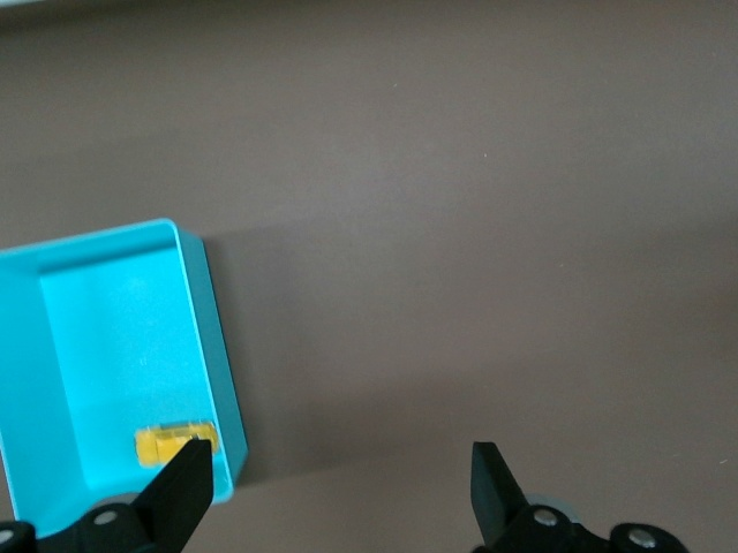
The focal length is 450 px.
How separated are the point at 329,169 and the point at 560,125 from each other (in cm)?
30.8

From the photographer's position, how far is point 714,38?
57.8cm

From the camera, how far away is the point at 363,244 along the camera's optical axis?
1.909 feet

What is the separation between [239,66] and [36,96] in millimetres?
265

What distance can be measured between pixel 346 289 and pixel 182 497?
460mm

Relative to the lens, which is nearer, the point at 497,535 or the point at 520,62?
the point at 497,535

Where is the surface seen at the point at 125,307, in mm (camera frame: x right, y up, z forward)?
(-324, -33, 581)

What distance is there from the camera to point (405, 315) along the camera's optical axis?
585 mm

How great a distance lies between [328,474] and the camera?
1.933 feet

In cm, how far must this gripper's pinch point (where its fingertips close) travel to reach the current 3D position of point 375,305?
42.1

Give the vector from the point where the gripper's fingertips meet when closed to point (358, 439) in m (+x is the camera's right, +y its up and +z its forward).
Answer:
(-0.009, -0.146, 0.424)

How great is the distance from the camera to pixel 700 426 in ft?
1.941

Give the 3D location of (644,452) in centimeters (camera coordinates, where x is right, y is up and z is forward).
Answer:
(36.3, -22.8, 59.2)

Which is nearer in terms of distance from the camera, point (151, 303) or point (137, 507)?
point (137, 507)

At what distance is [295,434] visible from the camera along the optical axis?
1.927ft

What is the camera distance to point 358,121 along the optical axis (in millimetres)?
578

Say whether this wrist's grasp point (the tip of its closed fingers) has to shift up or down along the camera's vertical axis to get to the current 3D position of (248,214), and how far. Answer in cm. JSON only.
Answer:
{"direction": "up", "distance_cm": 14.9}

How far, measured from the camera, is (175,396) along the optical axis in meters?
0.582

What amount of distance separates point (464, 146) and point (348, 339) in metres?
0.292

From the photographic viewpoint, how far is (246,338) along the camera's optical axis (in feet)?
1.915

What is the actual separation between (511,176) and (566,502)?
1.444 ft

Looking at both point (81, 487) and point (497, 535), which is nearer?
point (497, 535)

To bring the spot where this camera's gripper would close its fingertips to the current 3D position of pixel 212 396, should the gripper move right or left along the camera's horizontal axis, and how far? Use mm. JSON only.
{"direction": "left", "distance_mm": 162}

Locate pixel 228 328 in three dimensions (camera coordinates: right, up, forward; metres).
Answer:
(-0.188, -0.062, 0.583)

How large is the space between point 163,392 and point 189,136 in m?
0.336
